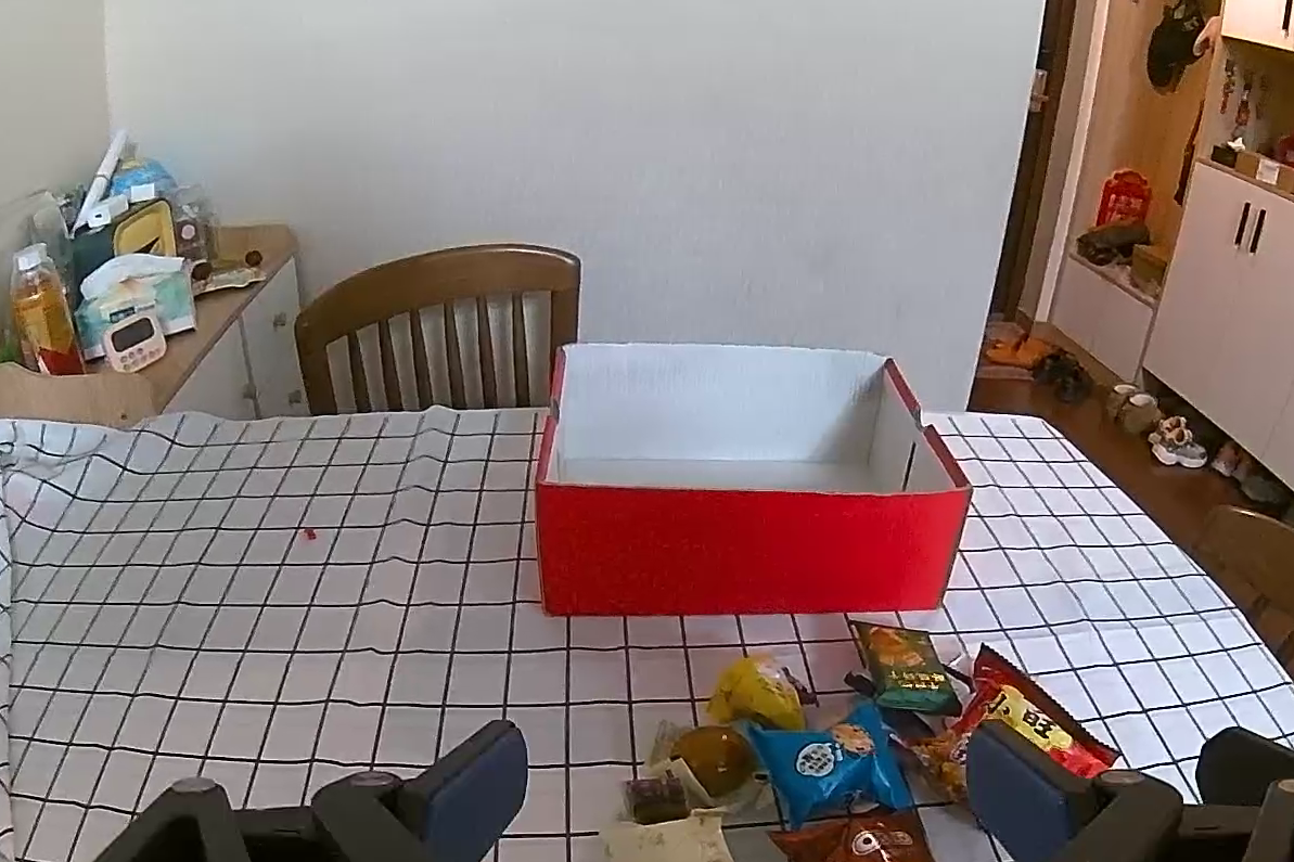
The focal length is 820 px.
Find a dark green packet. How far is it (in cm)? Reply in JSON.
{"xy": [900, 668], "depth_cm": 47.2}
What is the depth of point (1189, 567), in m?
0.657
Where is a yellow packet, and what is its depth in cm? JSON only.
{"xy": [751, 690], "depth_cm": 44.5}
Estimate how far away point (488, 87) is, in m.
1.097
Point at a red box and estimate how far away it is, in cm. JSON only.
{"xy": [745, 555], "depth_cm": 52.2}
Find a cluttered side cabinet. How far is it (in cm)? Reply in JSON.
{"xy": [213, 324], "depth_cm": 85.2}
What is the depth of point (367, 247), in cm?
120.0
